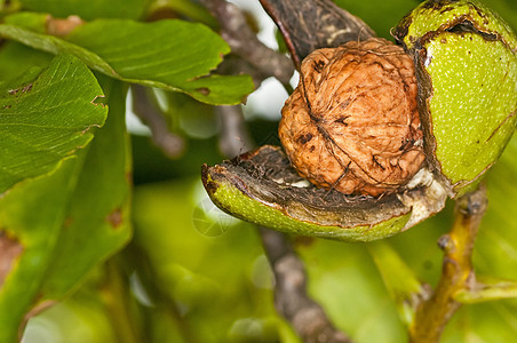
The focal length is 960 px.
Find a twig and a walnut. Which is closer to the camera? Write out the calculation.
Twig: at (156, 122), depth ≈ 29.5 cm
Walnut: at (355, 119), depth ≈ 20.6 cm
Comparison: 20.6 < 29.5
Closer: walnut
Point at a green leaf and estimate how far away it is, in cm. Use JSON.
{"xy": [97, 201], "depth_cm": 24.9}
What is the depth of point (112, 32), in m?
0.233
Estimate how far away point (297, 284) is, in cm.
26.1
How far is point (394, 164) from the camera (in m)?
0.208
